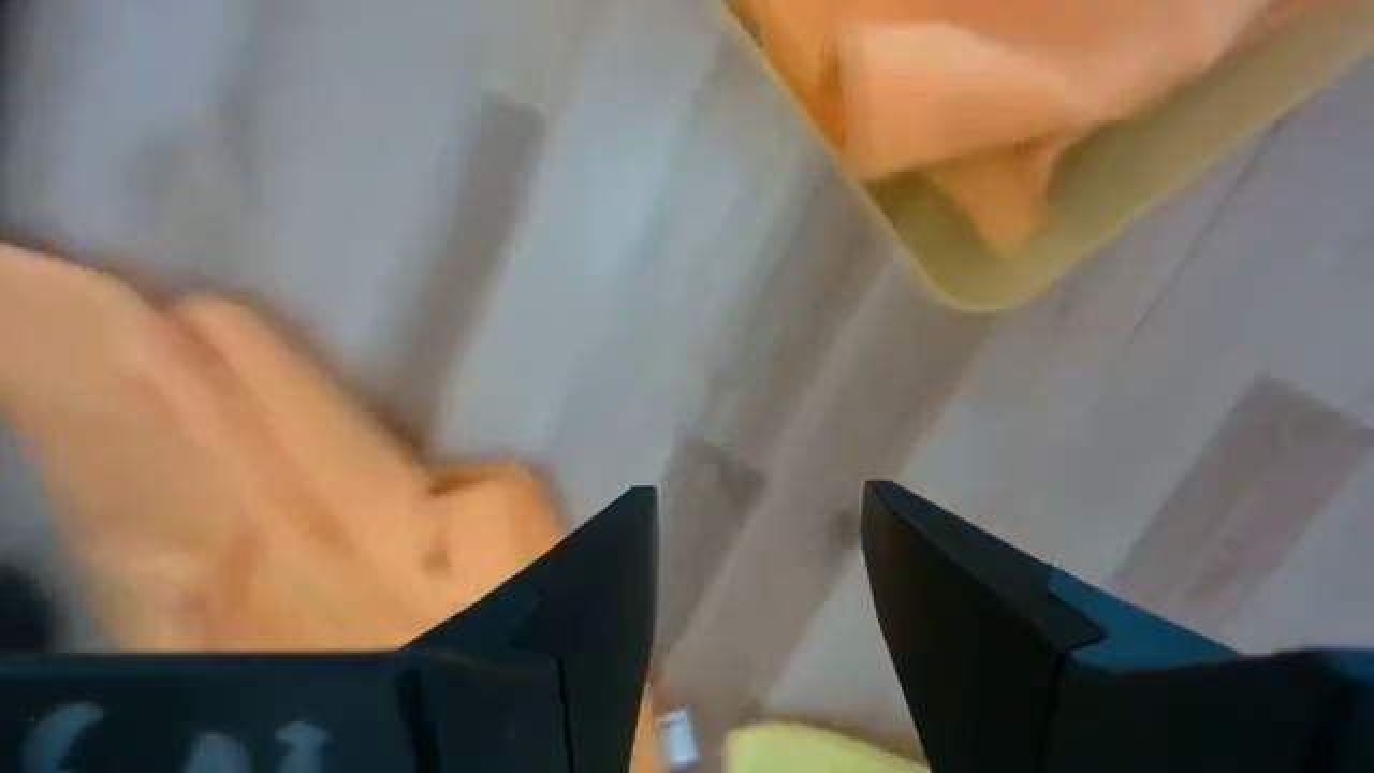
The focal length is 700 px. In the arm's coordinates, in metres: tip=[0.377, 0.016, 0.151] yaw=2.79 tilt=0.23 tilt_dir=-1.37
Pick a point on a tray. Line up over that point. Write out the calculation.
Tray: pixel (1033, 237)
Spot straight below the gripper: (774, 382)
Gap right in the picture ≈ 0.089 m
Gap up in the picture ≈ 0.053 m
Picture right, in the arm's axes = (cos(yaw), sin(yaw)) = (cos(2.79), sin(2.79)) = (-0.939, 0.344)
Picture up, in the arm's axes = (-sin(yaw), cos(yaw)) = (-0.344, -0.939)
Move = gap right * picture right + gap up * picture up = 0.089 * (-0.939, 0.344) + 0.053 * (-0.344, -0.939) = (-0.102, -0.019) m
New position = tip + move = (0.377, 0.016) + (-0.102, -0.019) = (0.275, -0.003) m
Length of the move = sqrt((-0.102)^2 + (-0.019)^2) = 0.104 m
Lined up before moving (within 0.02 m)? 0.104 >= 0.02, so no
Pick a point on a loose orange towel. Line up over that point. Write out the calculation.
Loose orange towel: pixel (213, 471)
Spot straight below the gripper: (774, 382)
Gap right in the picture ≈ -0.225 m
Gap up in the picture ≈ -0.038 m
Picture right, in the arm's axes = (cos(yaw), sin(yaw)) = (cos(2.79), sin(2.79)) = (-0.939, 0.344)
Picture up, in the arm's axes = (-sin(yaw), cos(yaw)) = (-0.344, -0.939)
Move = gap right * picture right + gap up * picture up = -0.225 * (-0.939, 0.344) + (-0.038) * (-0.344, -0.939) = (0.224, -0.042) m
New position = tip + move = (0.377, 0.016) + (0.224, -0.042) = (0.601, -0.026) m
Length of the move = sqrt(0.224^2 + (-0.042)^2) = 0.228 m
Lined up before moving (within 0.02 m)? 0.228 >= 0.02, so no
